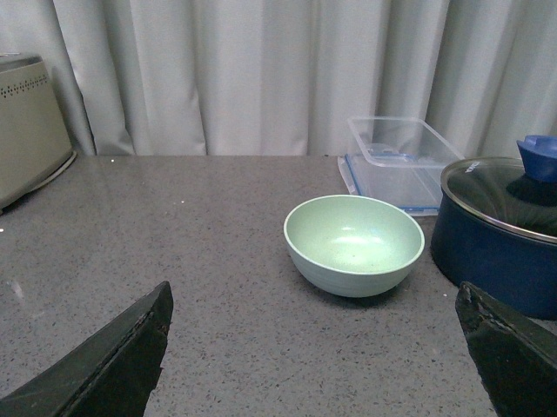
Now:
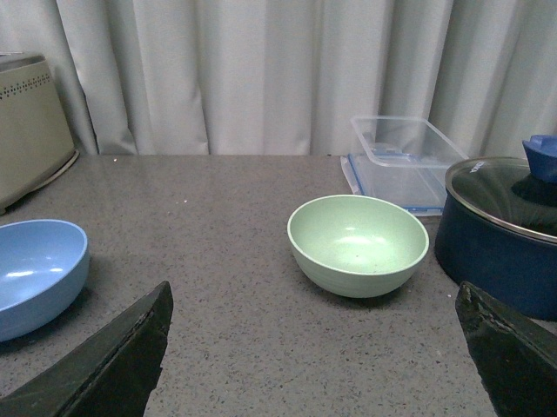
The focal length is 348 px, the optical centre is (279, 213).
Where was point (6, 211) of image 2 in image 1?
[3, 212]
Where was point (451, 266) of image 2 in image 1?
[447, 265]
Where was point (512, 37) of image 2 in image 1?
[507, 38]
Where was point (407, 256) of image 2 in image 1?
[403, 256]
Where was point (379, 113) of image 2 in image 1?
[376, 113]
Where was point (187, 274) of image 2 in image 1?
[184, 274]
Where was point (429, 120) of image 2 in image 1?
[426, 120]
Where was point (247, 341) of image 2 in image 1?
[244, 341]
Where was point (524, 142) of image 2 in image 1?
[518, 143]
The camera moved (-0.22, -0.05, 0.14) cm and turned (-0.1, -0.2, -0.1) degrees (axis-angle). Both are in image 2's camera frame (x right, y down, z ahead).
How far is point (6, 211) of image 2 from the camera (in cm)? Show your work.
In image 1: (3, 212)
Lens distortion: small
With the camera's turn undone = (3, 212) rotated by (0.1, 0.2, 0.1) degrees = (5, 211)
Parallax in x = 5 - 6 = -1 px, too small to triangulate
Depth by eye ≈ 49.8 cm
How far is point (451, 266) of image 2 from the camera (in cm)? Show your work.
In image 1: (447, 265)
Lens distortion: small
With the camera's turn undone = (447, 265) rotated by (0.1, 0.2, 0.1) degrees = (448, 265)
Parallax in x = 448 - 451 = -3 px, too small to triangulate
Depth by eye ≈ 36.5 cm
